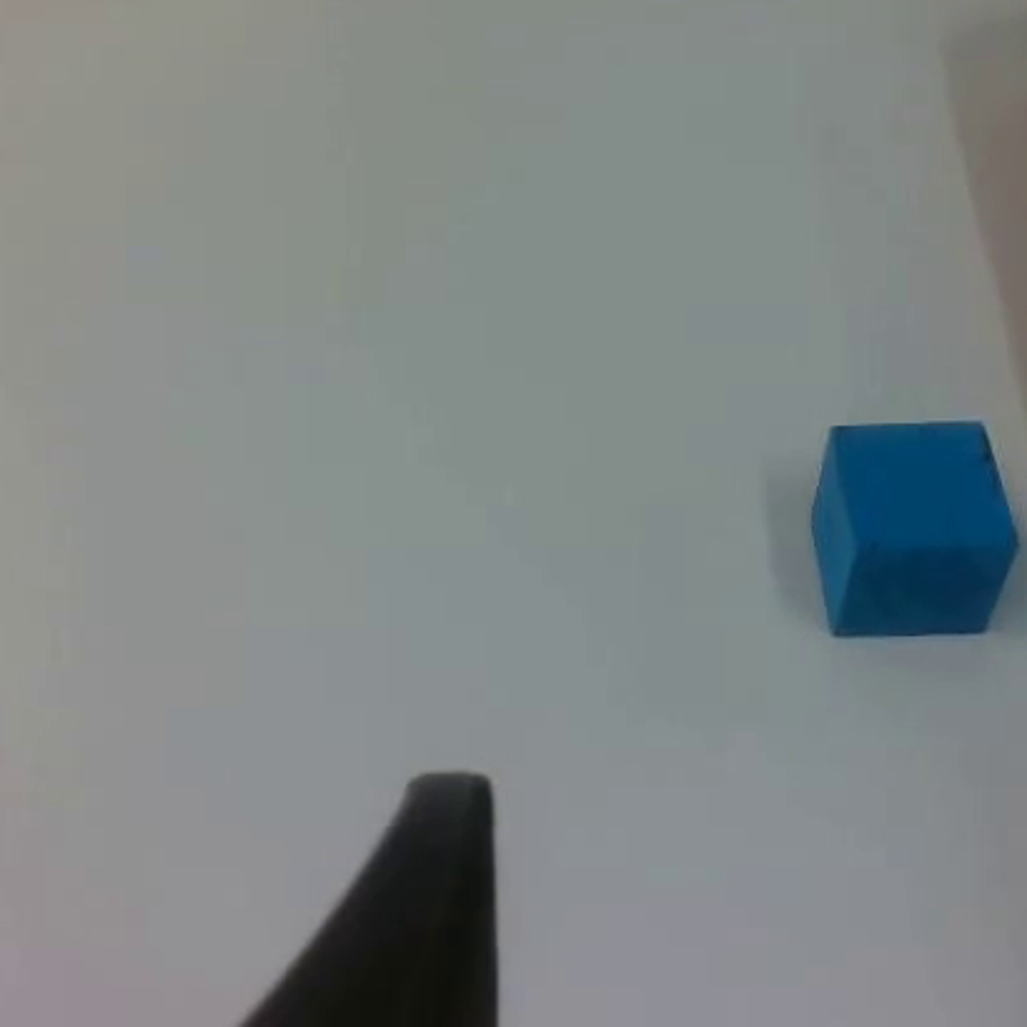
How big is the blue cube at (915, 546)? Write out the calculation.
True size ≈ 6.7 cm
Edges: (915, 424), (915, 634)
Apparent size = 634 − 424 = 210 px
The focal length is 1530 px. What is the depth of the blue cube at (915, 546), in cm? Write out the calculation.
Distance = focal length × true size / apparent size = 1530 × 6.7 / 210 = 48.8 cm
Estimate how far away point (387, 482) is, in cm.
53.6
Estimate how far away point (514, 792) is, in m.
0.457
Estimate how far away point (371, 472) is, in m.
0.539
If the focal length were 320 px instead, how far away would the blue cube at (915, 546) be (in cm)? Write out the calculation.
Distance = focal length × true size / apparent size = 320 × 6.7 / 210 = 10.2 cm
